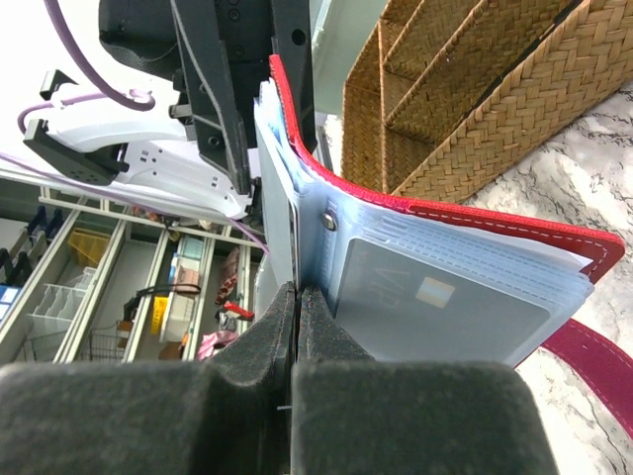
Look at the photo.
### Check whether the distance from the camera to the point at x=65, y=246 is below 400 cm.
yep

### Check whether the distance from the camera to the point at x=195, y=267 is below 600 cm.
yep

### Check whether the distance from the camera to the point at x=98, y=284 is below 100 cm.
nope

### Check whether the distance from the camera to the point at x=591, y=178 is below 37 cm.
yep

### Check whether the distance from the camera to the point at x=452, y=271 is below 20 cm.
yep

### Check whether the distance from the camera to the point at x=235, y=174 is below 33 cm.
yep

